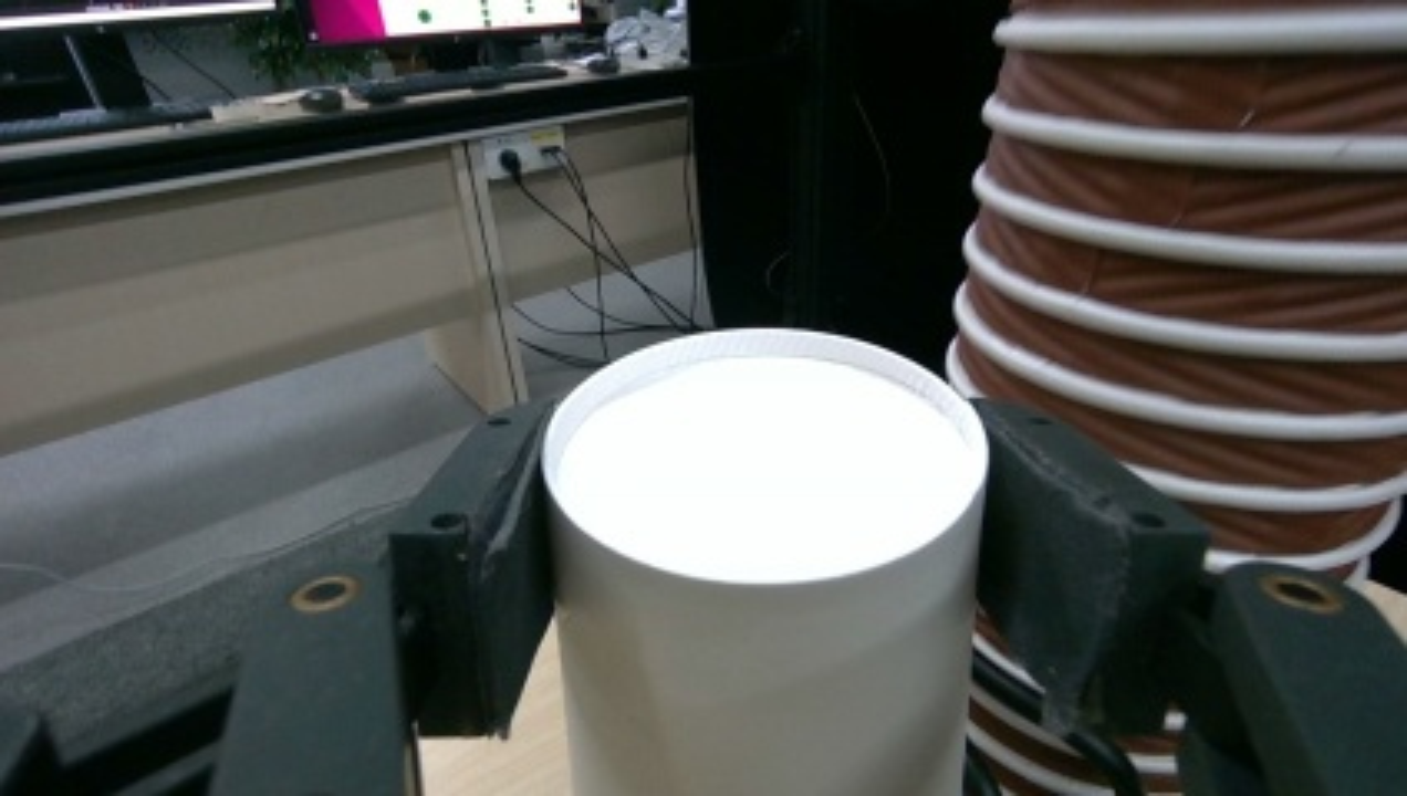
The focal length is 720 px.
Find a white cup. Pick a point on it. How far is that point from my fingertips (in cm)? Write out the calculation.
Where the fingertips would meet: pixel (764, 446), depth ≈ 11.4 cm
White cup: pixel (764, 548), depth ≈ 7.5 cm
Forward = object depth − fingertip depth = 7.5 − 11.4 = -3.9 cm
Right of the fingertips ≈ -0.3 cm
Down from the fingertips ≈ 0.8 cm
Total distance = √(forward² + right² + down²) = √((-3.9)² + (-0.3)² + 0.8²) = 4.0 cm
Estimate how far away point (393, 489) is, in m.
1.595
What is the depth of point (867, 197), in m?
1.337
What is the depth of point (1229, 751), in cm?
6.4
